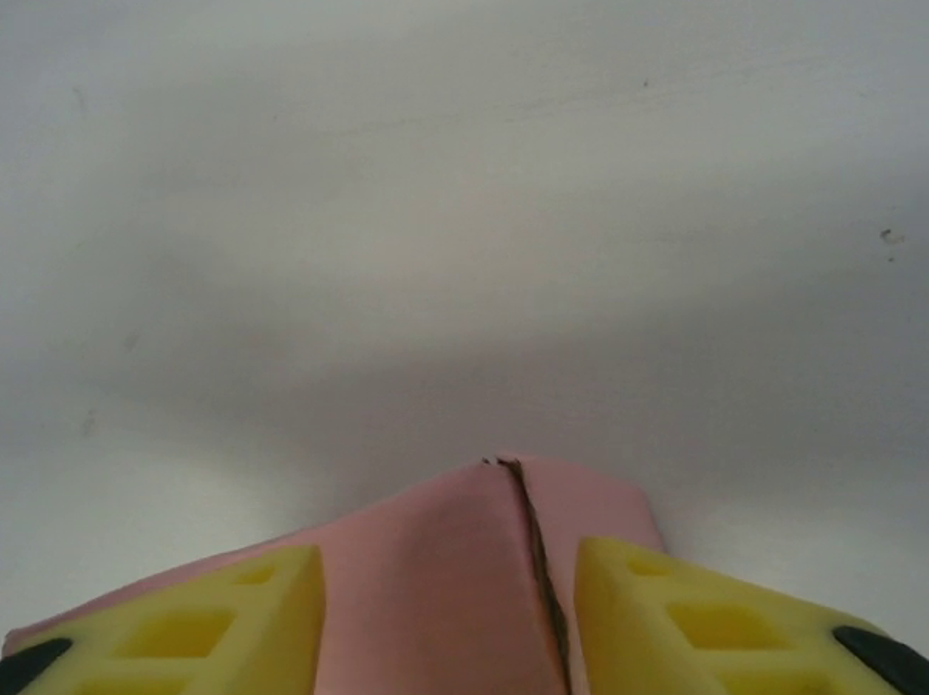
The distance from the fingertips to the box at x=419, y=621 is 13 centimetres.
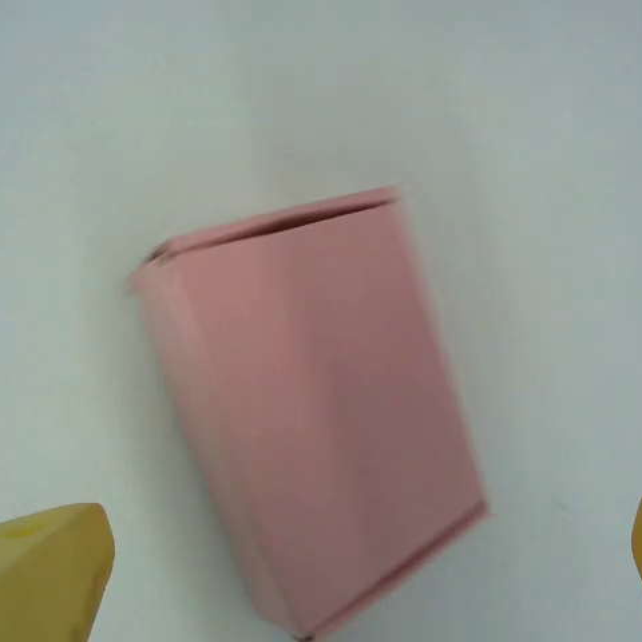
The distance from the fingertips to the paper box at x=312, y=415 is 10 centimetres.
